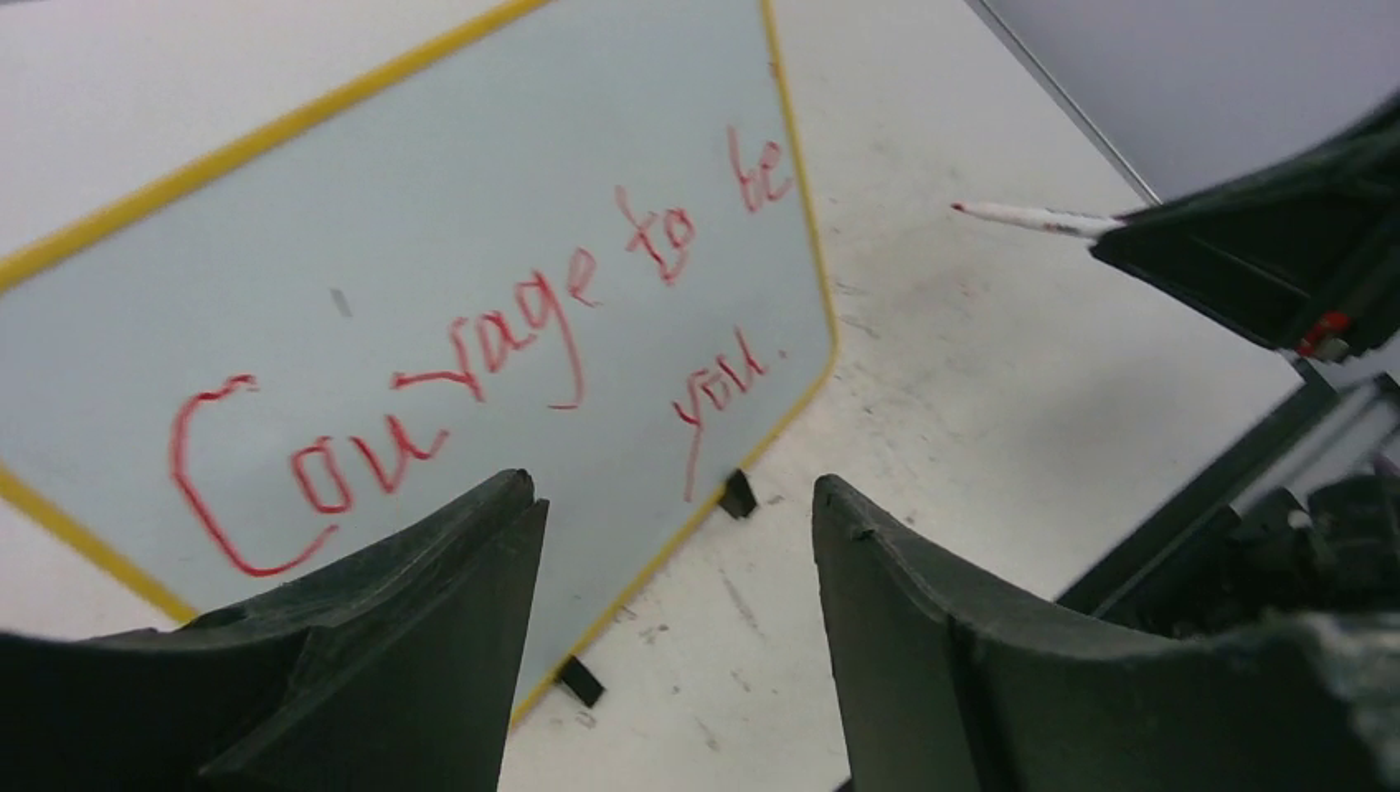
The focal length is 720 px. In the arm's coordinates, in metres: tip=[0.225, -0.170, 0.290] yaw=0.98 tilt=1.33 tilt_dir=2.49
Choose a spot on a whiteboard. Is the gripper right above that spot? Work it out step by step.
Whiteboard: pixel (474, 279)
Going straight down, the gripper lands at: (564, 634)
Gap right in the image: about -0.057 m
Gap up in the image: about 0.110 m
Image right, in the arm's axes = (cos(yaw), sin(yaw)) = (cos(0.98), sin(0.98)) = (0.557, 0.830)
Image up, in the arm's axes = (-sin(yaw), cos(yaw)) = (-0.830, 0.557)
Move = gap right * image right + gap up * image up = -0.057 * (0.557, 0.830) + 0.110 * (-0.830, 0.557) = (-0.123, 0.014) m
Goal = tip + move = (0.225, -0.170) + (-0.123, 0.014) = (0.102, -0.156) m
Distance to move = sqrt((-0.123)^2 + 0.014^2) = 0.124 m
Lined up (within 0.02 m)? 0.124 >= 0.02, so no
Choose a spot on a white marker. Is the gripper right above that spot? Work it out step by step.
White marker: pixel (1072, 223)
Going straight down, the gripper lands at: (564, 634)
Gap right in the image: about 0.196 m
Gap up in the image: about 0.164 m
Image right, in the arm's axes = (cos(yaw), sin(yaw)) = (cos(0.98), sin(0.98)) = (0.557, 0.830)
Image up, in the arm's axes = (-sin(yaw), cos(yaw)) = (-0.830, 0.557)
Move = gap right * image right + gap up * image up = 0.196 * (0.557, 0.830) + 0.164 * (-0.830, 0.557) = (-0.027, 0.254) m
Goal = tip + move = (0.225, -0.170) + (-0.027, 0.254) = (0.198, 0.084) m
Distance to move = sqrt((-0.027)^2 + 0.254^2) = 0.255 m
Lined up (within 0.02 m)? 0.255 >= 0.02, so no
